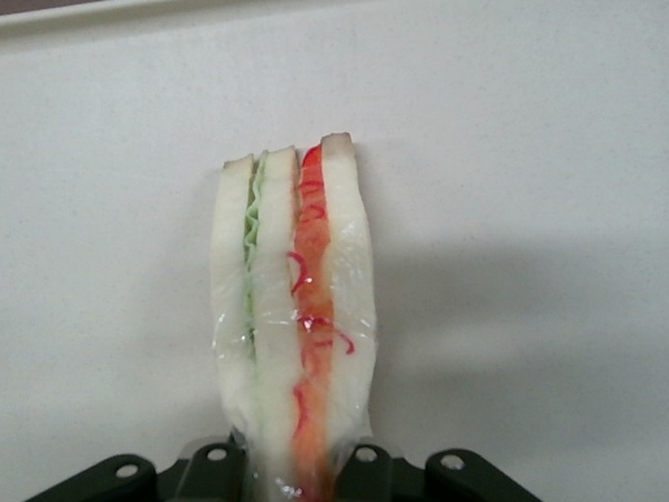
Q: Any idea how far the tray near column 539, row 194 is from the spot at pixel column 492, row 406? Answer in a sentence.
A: My estimate is 9.2 centimetres.
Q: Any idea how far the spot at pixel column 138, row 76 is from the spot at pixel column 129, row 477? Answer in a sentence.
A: My estimate is 15.0 centimetres.
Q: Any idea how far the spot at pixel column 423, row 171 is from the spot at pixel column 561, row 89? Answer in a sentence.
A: My estimate is 6.4 centimetres.
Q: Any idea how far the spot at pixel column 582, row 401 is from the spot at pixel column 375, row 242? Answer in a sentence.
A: My estimate is 11.4 centimetres.
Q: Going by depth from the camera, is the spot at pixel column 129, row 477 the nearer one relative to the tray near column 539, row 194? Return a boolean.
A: true
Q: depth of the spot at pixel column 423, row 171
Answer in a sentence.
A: Its depth is about 20.4 centimetres.
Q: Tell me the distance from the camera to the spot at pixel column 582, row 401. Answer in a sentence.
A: It's roughly 21.7 centimetres from the lens.
